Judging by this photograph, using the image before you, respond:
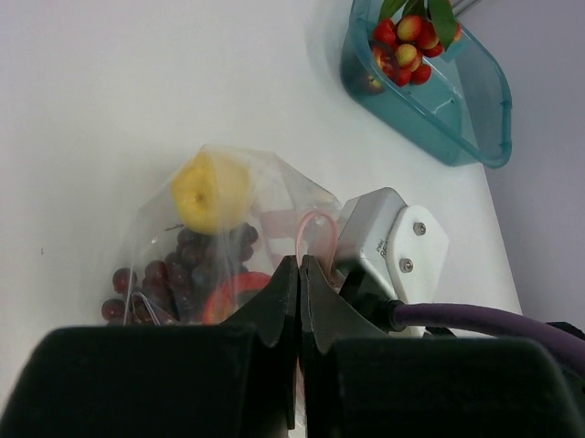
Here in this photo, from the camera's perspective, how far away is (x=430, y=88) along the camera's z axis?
2.250ft

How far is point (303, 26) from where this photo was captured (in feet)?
1.78

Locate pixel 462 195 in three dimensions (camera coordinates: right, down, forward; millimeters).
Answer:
(311, -45, 666)

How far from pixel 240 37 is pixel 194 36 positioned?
6.6 centimetres

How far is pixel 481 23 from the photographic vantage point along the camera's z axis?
0.76m

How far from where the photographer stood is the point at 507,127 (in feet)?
2.13

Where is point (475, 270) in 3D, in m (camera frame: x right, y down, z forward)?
(0.320, 0.091, 0.636)

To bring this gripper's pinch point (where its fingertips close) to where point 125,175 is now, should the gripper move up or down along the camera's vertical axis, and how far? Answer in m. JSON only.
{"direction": "up", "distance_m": 0.064}

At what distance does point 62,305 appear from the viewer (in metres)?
0.31

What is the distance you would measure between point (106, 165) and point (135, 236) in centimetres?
7.7

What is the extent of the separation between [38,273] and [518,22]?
880 millimetres

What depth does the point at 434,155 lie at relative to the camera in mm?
634

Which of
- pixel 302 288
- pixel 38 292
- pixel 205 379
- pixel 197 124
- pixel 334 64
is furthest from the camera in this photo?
pixel 334 64

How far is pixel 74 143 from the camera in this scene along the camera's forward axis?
13.43 inches

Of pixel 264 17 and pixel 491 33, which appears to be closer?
pixel 264 17

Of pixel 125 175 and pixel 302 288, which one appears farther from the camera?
pixel 125 175

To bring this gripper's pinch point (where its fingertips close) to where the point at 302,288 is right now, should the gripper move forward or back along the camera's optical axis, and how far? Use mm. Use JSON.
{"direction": "back", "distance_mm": 42}

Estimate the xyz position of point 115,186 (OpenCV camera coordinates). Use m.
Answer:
(-0.180, -0.033, 0.352)

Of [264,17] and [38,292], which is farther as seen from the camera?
[264,17]

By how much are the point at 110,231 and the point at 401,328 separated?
12.07 inches

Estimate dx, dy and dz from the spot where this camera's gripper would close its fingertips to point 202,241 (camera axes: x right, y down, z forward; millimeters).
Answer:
(-87, 1, 176)

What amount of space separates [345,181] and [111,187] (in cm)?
30.5

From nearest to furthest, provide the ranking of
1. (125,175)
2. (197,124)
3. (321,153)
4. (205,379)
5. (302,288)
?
(205,379) < (302,288) < (125,175) < (197,124) < (321,153)

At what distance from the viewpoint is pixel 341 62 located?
0.56 metres

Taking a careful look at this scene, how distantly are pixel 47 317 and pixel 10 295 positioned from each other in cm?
3.3

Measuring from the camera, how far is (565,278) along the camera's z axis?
0.66 meters

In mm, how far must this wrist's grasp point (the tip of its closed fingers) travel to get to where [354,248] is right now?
28
